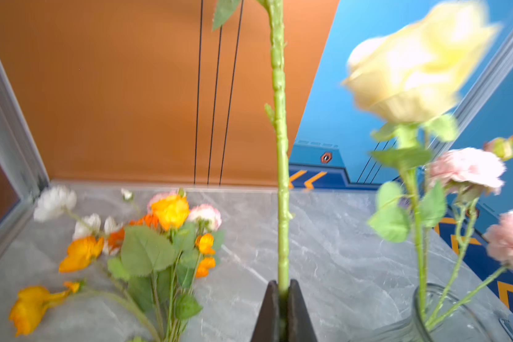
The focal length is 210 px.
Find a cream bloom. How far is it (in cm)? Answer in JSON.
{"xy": [410, 69], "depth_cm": 11.6}
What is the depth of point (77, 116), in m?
0.437
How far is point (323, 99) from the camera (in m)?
0.584
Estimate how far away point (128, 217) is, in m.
0.463
